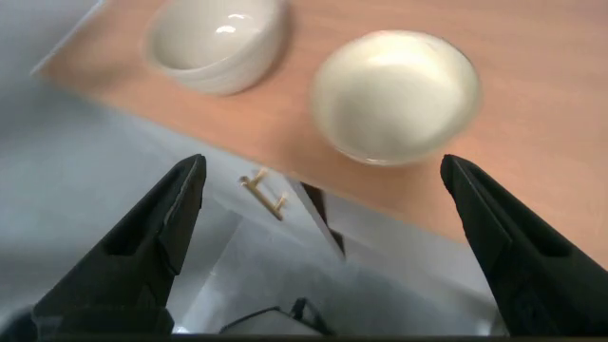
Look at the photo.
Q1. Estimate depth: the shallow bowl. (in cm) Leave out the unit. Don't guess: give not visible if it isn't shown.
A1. 30.7

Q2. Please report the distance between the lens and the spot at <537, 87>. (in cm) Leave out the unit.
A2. 28.4

